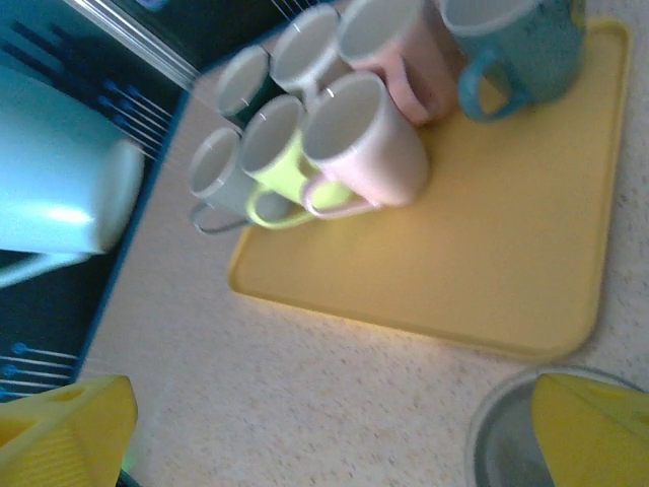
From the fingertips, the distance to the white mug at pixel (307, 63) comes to 0.351 metres.
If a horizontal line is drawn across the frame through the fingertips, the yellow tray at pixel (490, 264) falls above it.
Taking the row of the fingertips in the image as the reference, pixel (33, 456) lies below it.
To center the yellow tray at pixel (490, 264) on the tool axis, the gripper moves 0.119 metres right and 0.068 metres down.
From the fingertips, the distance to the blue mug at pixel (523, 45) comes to 0.259 metres.
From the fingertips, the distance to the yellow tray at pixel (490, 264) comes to 0.234 metres.
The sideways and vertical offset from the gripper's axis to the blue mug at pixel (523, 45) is 0.124 metres right and 0.077 metres up.
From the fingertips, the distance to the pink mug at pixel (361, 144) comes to 0.220 metres.
